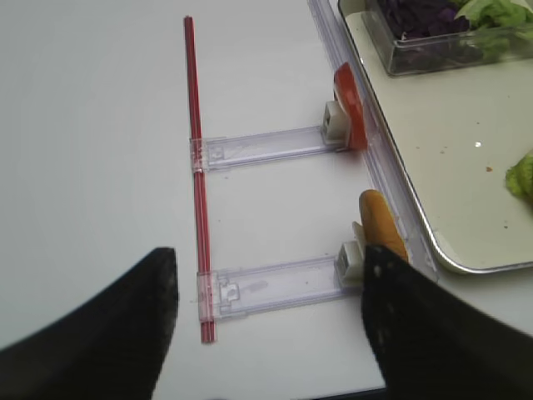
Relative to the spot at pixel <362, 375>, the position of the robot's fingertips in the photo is higher.
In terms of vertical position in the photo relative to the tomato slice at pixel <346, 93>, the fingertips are further down.
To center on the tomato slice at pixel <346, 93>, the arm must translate right.
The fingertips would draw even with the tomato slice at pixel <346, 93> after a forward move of 26.1 cm.
